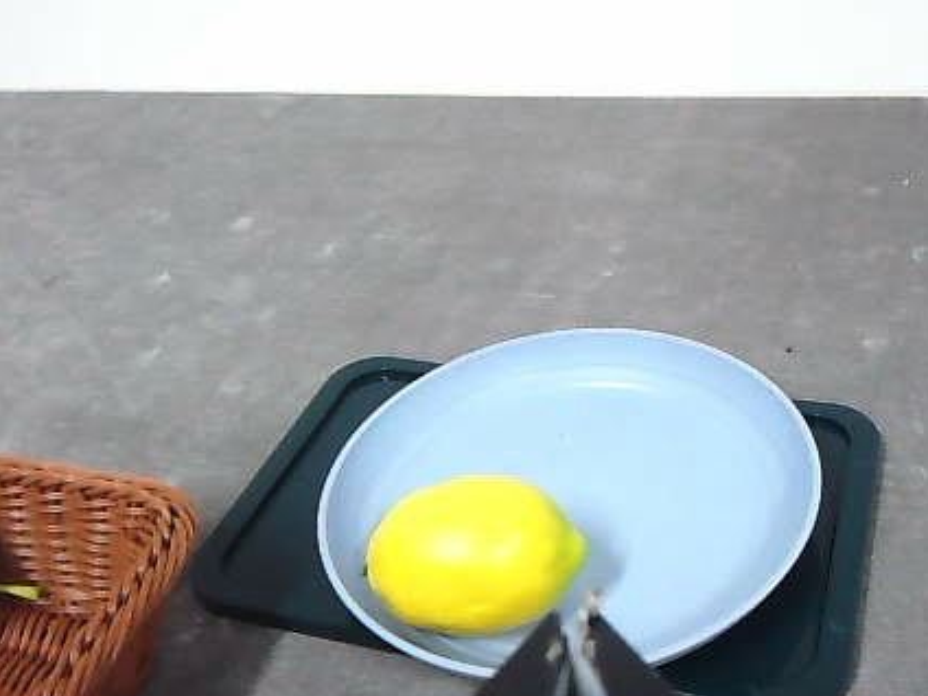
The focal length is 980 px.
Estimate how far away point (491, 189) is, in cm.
65.3
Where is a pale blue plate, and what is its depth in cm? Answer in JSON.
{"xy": [688, 454], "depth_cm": 42.1}
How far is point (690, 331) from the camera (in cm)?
50.9
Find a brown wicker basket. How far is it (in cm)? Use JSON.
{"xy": [9, 673], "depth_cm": 38.8}
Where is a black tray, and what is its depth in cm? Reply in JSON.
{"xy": [819, 651], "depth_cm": 34.6}
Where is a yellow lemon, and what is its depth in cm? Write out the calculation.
Pixel: (473, 552)
Edge pixels: (366, 555), (585, 555)
Span in the image = 585 - 366 = 219 px
Real span ≈ 7.8 cm
Depth = focal length * real span / span in the image = 980 * 7.8 / 219 = 34.9 cm
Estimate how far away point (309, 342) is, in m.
0.545
